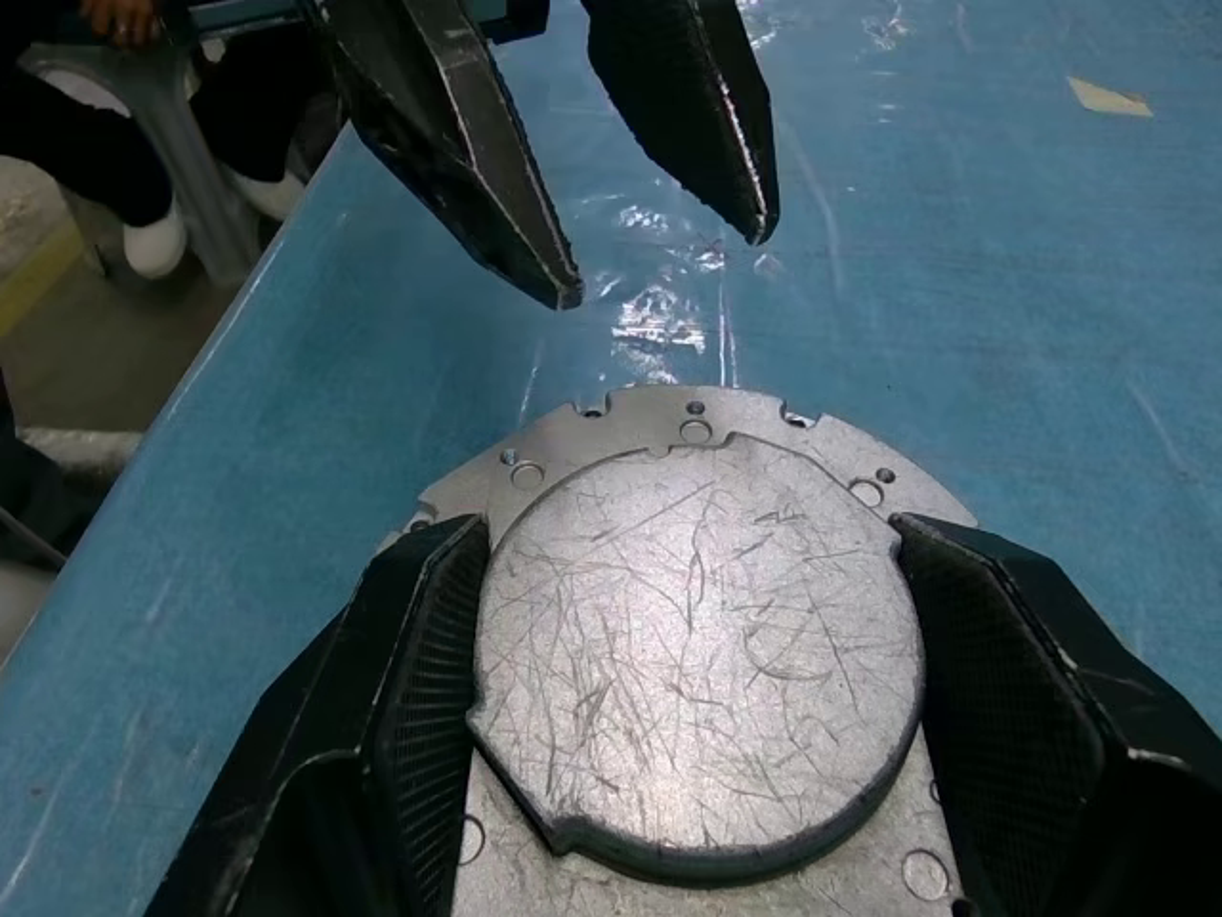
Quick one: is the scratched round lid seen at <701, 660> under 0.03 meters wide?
No.
